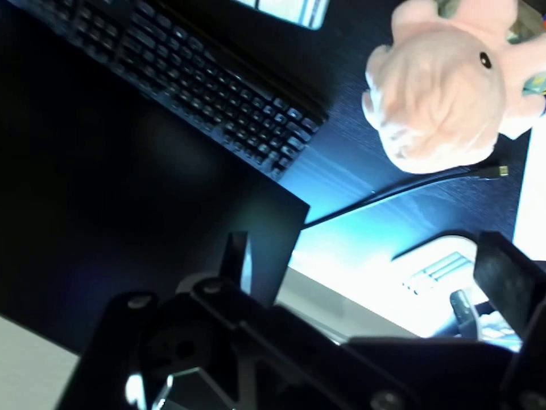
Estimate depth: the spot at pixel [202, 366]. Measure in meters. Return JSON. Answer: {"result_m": 0.117}
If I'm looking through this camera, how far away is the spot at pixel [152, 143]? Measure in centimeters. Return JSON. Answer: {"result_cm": 54.6}
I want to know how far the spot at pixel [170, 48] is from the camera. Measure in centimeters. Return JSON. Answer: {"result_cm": 56.2}
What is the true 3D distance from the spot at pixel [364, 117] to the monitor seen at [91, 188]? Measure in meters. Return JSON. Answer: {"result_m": 0.368}
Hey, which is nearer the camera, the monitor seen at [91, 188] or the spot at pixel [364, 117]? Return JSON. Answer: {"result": "monitor seen at [91, 188]"}
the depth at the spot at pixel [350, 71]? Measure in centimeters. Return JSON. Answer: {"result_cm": 54.5}
